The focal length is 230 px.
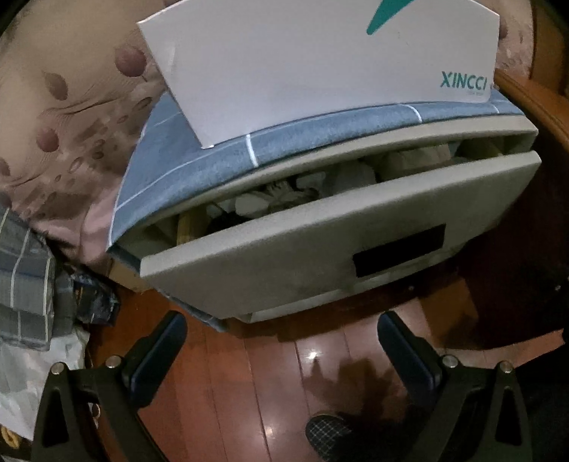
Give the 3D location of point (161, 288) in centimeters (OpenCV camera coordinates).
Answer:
(-11.3, 5.2, 18.9)

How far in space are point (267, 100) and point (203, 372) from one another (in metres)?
0.631

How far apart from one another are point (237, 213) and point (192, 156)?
11.1 cm

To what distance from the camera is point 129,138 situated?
43.6cm

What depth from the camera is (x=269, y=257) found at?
178mm

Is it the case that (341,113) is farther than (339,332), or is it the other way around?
(339,332)

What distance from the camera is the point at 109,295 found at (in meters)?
0.634

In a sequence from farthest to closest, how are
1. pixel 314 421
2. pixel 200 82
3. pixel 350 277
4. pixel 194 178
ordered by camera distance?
pixel 314 421 → pixel 350 277 → pixel 194 178 → pixel 200 82

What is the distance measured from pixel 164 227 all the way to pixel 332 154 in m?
0.182

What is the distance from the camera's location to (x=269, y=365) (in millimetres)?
500

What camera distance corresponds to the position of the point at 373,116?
15.6 centimetres

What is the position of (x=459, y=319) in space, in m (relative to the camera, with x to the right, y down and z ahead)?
(0.461, 0.225, 0.448)

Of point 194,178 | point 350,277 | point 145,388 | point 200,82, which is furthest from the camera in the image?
point 350,277

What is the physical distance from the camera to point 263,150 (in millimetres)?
151

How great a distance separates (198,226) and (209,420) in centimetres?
54.3

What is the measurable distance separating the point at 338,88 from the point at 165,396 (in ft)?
2.546

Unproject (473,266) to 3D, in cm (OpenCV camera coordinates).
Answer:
(54.4, 9.3, 50.0)

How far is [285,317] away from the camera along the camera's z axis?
0.561 m

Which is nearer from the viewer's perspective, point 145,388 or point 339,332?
point 145,388

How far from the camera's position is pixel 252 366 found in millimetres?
507

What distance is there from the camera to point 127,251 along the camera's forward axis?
0.178 meters

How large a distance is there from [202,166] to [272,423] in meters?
0.573

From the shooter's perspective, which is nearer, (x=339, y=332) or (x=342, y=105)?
(x=342, y=105)
